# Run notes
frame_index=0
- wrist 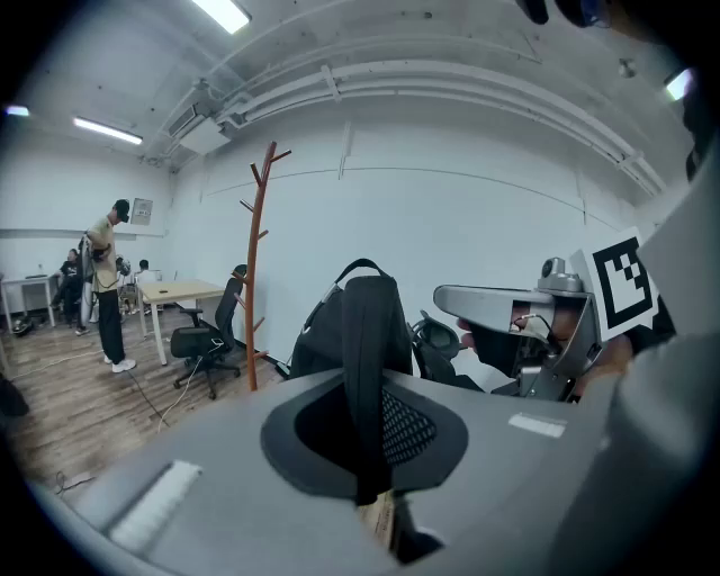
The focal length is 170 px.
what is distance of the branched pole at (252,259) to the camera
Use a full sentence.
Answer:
The camera is separated from the branched pole at (252,259) by 0.58 meters.
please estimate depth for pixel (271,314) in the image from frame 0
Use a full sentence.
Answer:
The range from the camera to pixel (271,314) in the image from frame 0 is 1.74 meters.
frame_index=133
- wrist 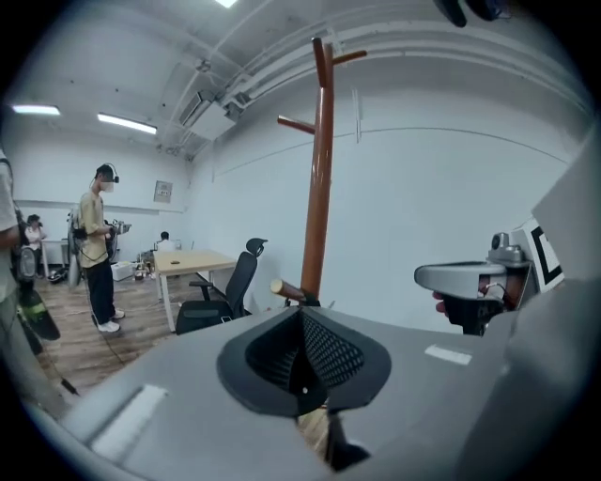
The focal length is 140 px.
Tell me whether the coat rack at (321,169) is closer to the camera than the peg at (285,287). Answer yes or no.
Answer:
no
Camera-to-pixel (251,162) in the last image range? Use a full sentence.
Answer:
The camera is separated from pixel (251,162) in the last image by 1.77 meters.
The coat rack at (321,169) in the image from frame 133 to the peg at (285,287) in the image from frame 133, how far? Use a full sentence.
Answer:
Between the coat rack at (321,169) in the image from frame 133 and the peg at (285,287) in the image from frame 133, the distance is 0.17 meters.
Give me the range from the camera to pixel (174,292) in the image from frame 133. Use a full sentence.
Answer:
The distance between the lens and pixel (174,292) in the image from frame 133 is 1.88 meters.
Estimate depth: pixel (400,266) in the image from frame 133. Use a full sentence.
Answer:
Pixel (400,266) in the image from frame 133 sits 0.89 meters from the camera.
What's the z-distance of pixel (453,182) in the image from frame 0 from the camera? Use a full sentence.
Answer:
The z-distance from the camera to pixel (453,182) in the image from frame 0 is 1.21 meters.
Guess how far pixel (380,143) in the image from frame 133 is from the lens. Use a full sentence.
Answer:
Looking through the camera, pixel (380,143) in the image from frame 133 is about 0.95 meters away.
